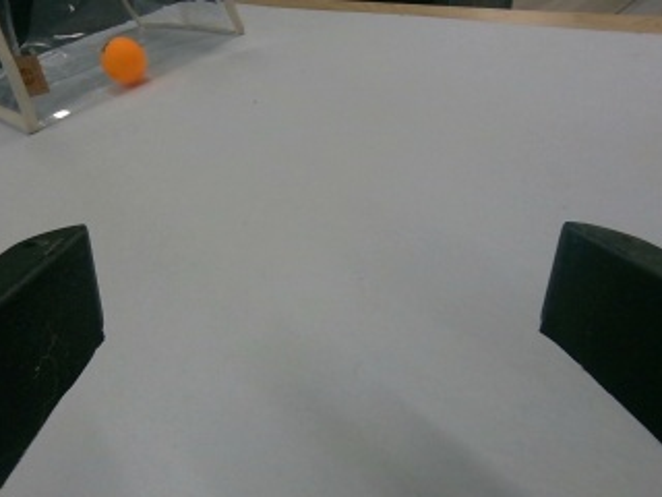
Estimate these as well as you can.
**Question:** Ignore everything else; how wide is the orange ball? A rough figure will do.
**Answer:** 0.04 m

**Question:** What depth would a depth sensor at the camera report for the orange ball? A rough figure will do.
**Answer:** 0.41 m

